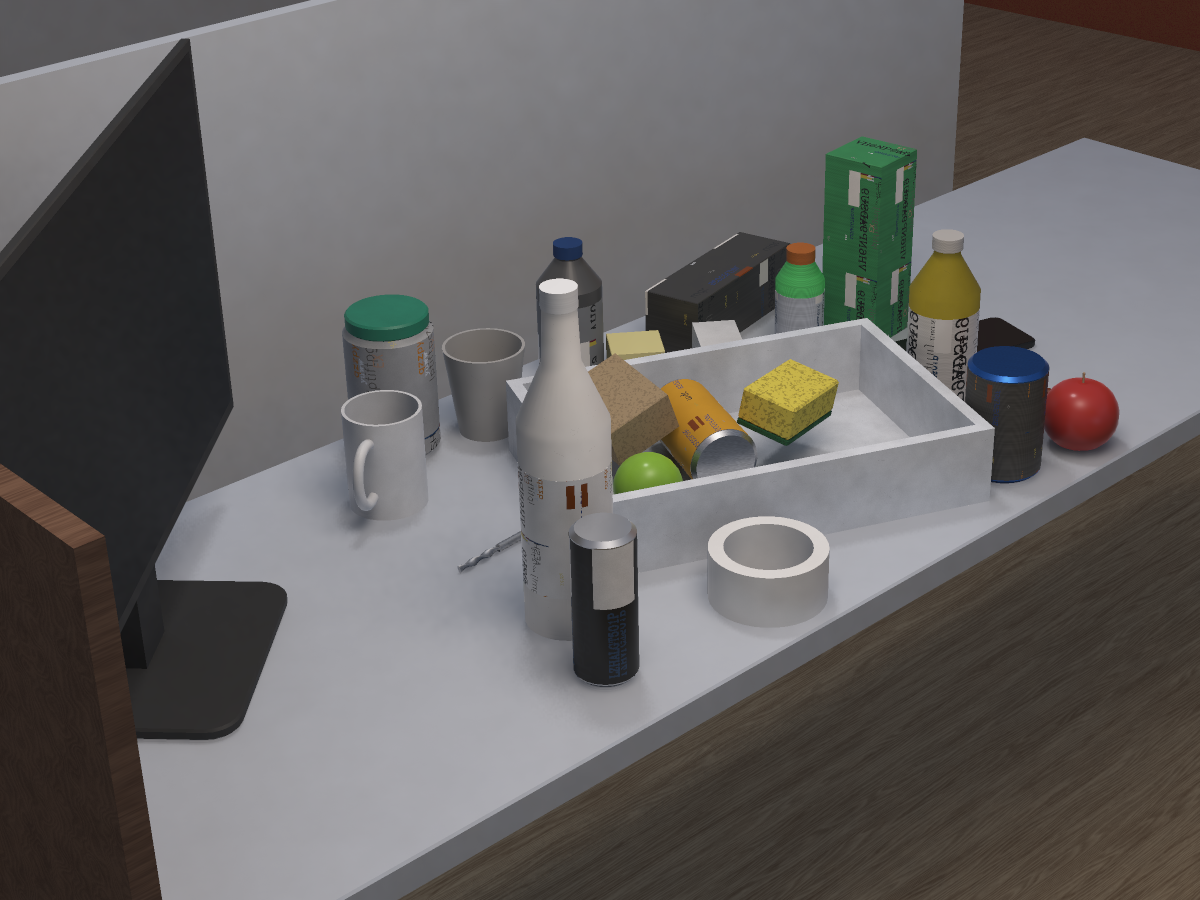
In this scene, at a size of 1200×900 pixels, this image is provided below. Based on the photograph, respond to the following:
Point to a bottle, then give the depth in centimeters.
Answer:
(944, 312), 197.4 centimeters

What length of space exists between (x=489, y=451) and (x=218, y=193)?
1.309 ft

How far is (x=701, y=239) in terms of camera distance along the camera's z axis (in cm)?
262.6

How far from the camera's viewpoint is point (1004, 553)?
3.002m

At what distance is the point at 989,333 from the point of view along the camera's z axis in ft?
7.172

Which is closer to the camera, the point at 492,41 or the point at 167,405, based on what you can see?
the point at 167,405

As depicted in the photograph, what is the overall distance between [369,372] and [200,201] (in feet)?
0.822

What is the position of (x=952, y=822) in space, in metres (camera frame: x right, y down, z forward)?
(0.421, 0.445, 2.457)

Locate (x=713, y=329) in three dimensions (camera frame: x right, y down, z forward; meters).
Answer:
(0.115, -0.122, 2.089)

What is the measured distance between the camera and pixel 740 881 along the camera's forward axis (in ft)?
7.778

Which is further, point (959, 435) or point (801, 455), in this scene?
point (801, 455)

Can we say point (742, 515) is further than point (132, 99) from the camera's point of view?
Yes

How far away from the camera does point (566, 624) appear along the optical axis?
5.539ft

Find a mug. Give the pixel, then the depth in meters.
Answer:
(385, 454), 1.847 meters

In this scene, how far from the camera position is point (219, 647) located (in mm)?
1681

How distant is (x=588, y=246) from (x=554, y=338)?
35.88 inches

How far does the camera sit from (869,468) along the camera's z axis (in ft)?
5.979

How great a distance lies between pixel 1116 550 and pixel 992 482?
1160mm

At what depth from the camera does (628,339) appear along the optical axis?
6.976ft
